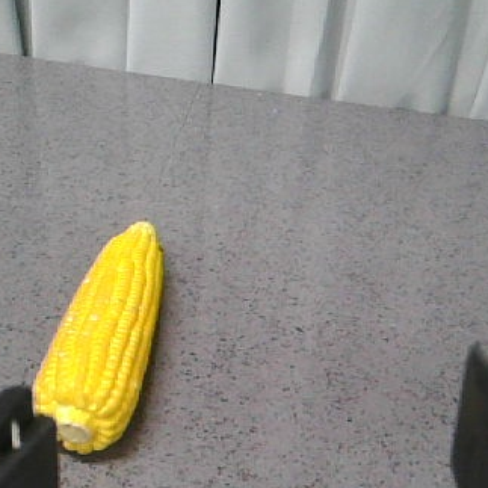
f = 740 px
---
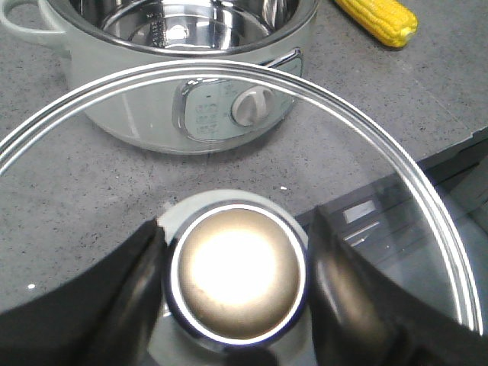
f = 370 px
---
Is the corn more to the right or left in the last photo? Right
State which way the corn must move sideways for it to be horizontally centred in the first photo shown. Right
